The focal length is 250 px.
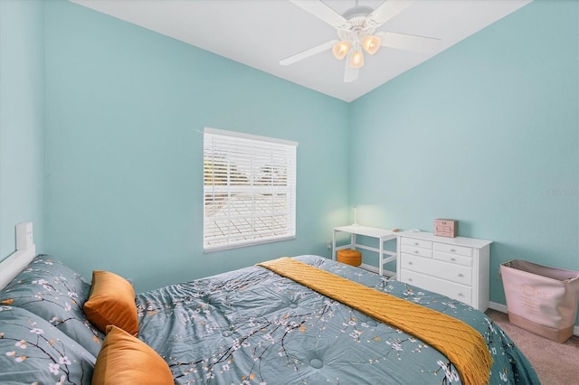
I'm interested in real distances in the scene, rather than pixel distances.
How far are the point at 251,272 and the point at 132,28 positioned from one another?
2440mm

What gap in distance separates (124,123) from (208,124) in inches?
30.3

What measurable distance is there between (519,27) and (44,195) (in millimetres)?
4542

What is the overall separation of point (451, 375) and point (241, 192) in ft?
8.14

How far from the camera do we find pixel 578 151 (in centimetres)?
216

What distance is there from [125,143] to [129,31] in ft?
3.34

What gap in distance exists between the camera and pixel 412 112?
3318 millimetres

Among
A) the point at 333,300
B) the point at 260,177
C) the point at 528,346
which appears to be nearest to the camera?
the point at 333,300

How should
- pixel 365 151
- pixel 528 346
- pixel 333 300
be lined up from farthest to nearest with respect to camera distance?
pixel 365 151 > pixel 528 346 > pixel 333 300

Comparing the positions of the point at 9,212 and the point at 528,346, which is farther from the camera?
the point at 528,346

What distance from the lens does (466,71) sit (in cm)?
283

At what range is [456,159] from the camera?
2939 millimetres

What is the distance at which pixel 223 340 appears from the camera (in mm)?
1186

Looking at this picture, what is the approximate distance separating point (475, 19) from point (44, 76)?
3927 mm

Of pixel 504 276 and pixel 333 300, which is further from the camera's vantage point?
pixel 504 276

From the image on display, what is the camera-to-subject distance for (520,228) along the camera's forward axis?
8.14 ft

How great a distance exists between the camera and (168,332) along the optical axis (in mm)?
1259

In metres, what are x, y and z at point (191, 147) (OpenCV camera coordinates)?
(-1.02, -0.47, 2.57)

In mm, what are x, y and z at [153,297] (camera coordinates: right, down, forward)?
(-903, 699, 1634)

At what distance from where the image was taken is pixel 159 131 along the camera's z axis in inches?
93.6

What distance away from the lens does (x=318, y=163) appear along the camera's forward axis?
3.70 metres

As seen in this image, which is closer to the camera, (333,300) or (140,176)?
(333,300)

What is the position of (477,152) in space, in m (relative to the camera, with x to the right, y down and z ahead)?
(2.11, -0.45, 2.77)
